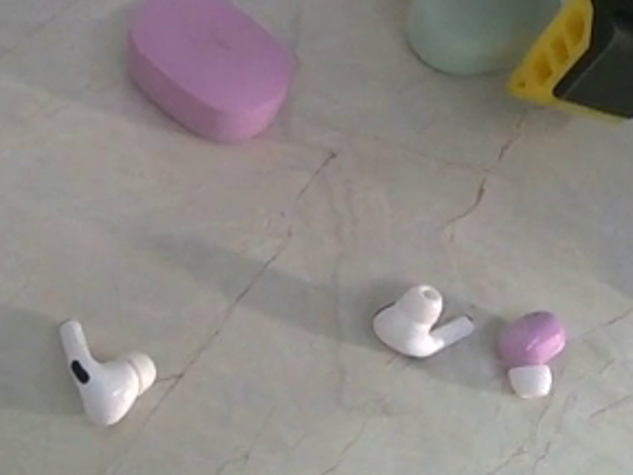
What's the depth of the lilac case located at (212, 62) in this frame? Give it in cm. Just the number.
Answer:
27.9
Can you tell how far the spot at (89, 139) is from the camera? Give it in cm. Just the number.
Answer:
28.4
Quick one: depth of the spot at (297, 84)? Give it in cm. Just the number.
Answer:
31.6
